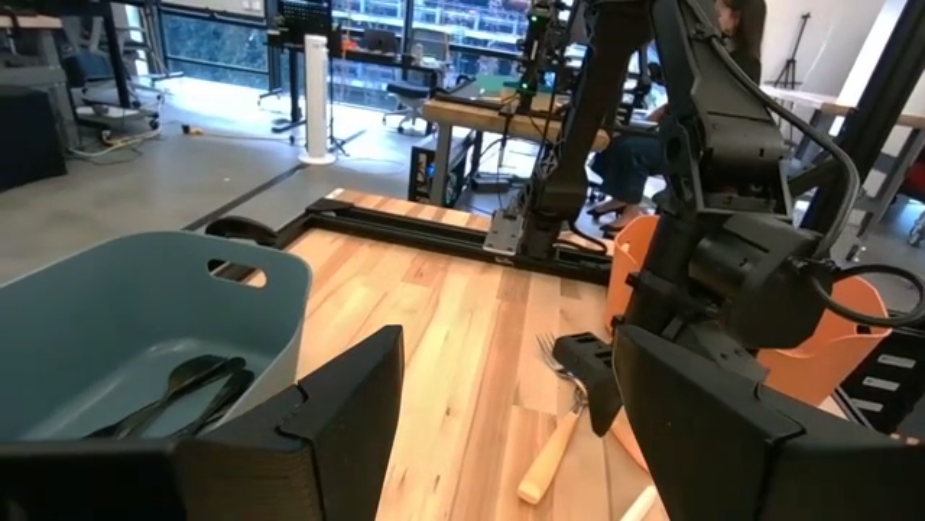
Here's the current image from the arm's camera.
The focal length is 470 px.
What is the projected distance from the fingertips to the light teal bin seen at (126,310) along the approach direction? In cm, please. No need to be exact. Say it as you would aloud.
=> twenty-eight centimetres
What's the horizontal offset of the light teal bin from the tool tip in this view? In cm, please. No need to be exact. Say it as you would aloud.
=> thirty-two centimetres left
